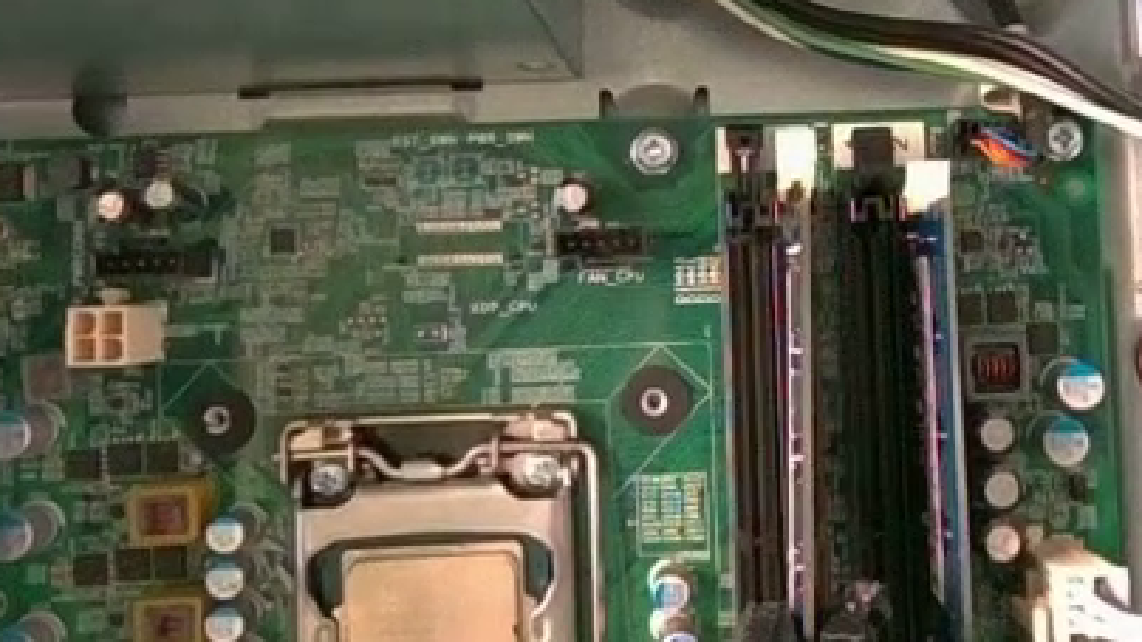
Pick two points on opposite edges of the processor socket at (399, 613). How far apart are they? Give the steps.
Physical span ≈ 4.7 cm
Edge pixels: (297, 619), (579, 604)
Span in pixels = √((579 - 297)² + (619 - 604)²) = 282 px
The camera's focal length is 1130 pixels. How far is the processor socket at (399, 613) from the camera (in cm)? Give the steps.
Depth = focal length · physical span / span in pixels = 1130 · 4.7 / 282 = 18.8 cm
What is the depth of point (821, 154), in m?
0.189
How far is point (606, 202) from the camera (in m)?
0.198
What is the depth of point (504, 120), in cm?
20.5
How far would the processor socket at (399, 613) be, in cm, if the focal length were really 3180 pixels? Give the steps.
Depth = focal length · physical span / span in pixels = 3180 · 4.7 / 282 = 53.0 cm
